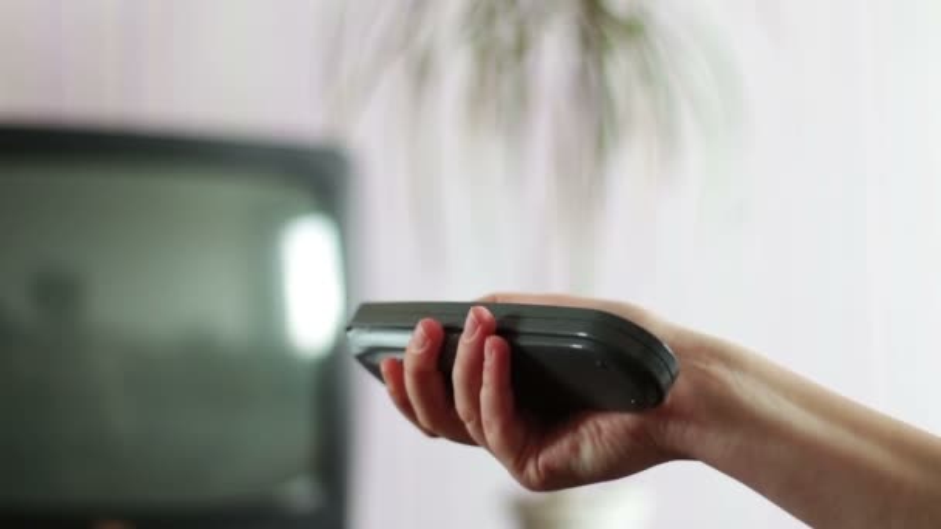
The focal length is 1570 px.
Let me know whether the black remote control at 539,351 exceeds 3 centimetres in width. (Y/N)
Y

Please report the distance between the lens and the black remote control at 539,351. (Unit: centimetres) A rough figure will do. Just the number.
73

